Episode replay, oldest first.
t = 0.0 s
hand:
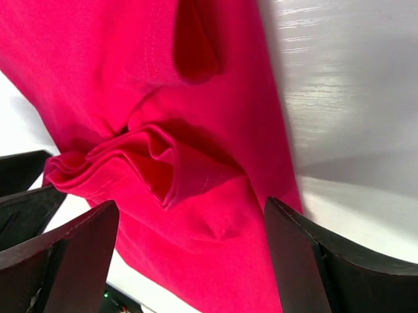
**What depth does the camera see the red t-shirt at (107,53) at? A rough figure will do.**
16 centimetres

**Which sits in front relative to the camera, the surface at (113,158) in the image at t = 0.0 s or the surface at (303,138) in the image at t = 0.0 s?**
the surface at (303,138) in the image at t = 0.0 s

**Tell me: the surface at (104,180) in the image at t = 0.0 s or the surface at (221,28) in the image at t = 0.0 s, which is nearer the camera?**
the surface at (221,28) in the image at t = 0.0 s

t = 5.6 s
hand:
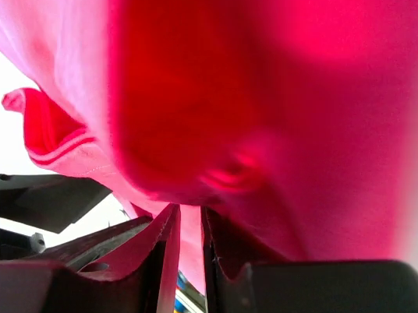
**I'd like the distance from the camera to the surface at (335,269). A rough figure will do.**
3 centimetres

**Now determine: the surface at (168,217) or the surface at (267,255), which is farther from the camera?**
the surface at (168,217)

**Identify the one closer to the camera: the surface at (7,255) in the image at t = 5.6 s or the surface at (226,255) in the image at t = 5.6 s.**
the surface at (226,255) in the image at t = 5.6 s

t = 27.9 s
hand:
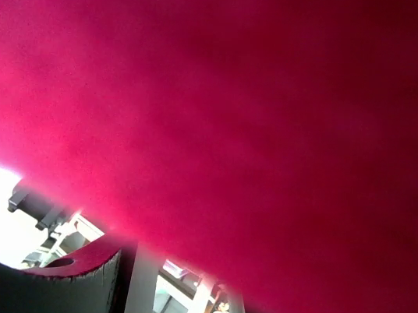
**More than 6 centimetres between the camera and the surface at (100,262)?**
yep

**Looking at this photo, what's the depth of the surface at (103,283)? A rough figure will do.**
6 centimetres

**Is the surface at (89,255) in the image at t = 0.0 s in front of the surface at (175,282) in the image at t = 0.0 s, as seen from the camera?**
yep

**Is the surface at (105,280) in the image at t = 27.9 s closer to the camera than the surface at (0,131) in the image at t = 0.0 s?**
yep

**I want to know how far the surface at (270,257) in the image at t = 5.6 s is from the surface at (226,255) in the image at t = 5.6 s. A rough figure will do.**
1 centimetre

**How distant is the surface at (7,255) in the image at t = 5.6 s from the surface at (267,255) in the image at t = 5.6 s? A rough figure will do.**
19 centimetres

